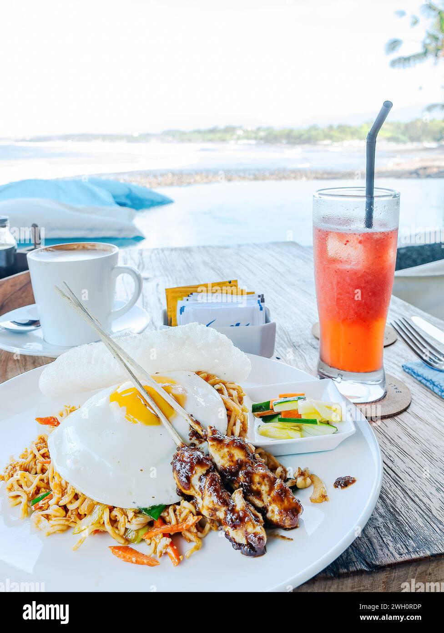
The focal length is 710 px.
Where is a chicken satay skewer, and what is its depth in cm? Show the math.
Position in the image: (254, 487)
Endpoints: (57, 289), (296, 525)
Apparent span = √((296 - 57)² + (525 - 289)²) = 336 px
Physical span ≈ 18.6 cm
Depth = focal length × physical span / apparent span = 710 × 18.6 / 336 = 39.3 cm
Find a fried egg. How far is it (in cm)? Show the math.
Position in the image: (130, 441)
Endpoints: (63, 477), (216, 392)
Apparent span = √((216 - 63)² + (477 - 392)²) = 175 px
Physical span ≈ 10.2 cm
Depth = focal length × physical span / apparent span = 710 × 10.2 / 175 = 41.4 cm
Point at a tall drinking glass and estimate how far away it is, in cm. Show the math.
Position in the image: (355, 285)
Endpoints: (353, 401), (355, 186)
Apparent span = √((355 - 353)² + (401 - 186)²) = 215 px
Physical span ≈ 16.0 cm
Depth = focal length × physical span / apparent span = 710 × 16.0 / 215 = 52.8 cm
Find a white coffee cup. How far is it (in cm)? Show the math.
Position in the image: (84, 283)
Endpoints: (43, 338), (111, 244)
Apparent span = √((111 - 43)² + (338 - 244)²) = 116 px
Physical span ≈ 9.8 cm
Depth = focal length × physical span / apparent span = 710 × 9.8 / 116 = 60.0 cm
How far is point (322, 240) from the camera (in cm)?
53.2
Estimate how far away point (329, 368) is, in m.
0.549
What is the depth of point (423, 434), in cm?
48.2
